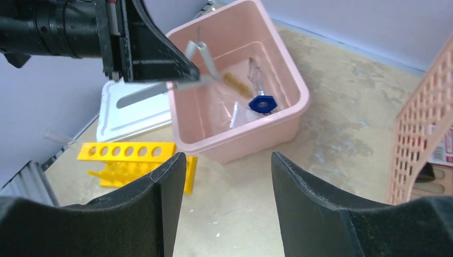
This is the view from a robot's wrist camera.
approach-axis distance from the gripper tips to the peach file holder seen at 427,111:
118 millimetres
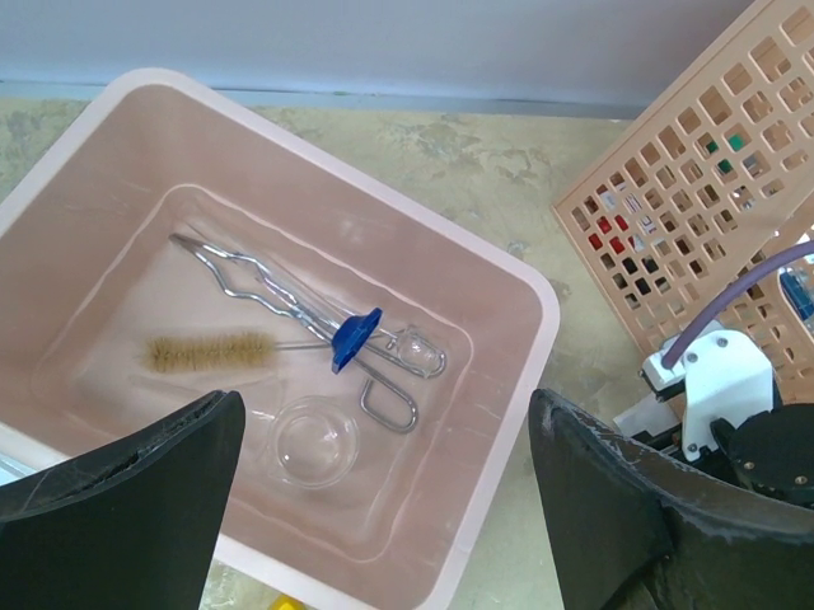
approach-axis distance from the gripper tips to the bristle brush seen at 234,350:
172 millimetres
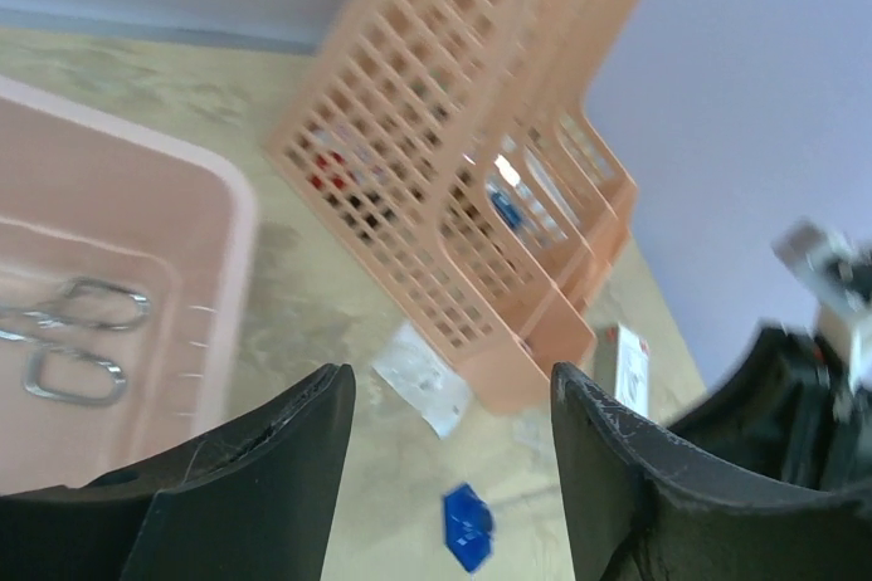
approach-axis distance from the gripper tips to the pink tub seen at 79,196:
144 millimetres
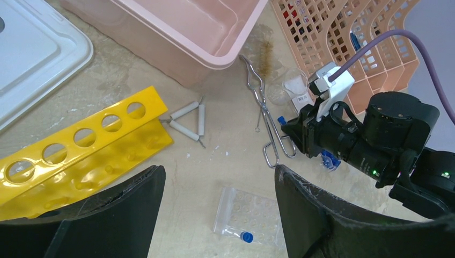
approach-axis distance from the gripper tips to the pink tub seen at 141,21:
189 millimetres
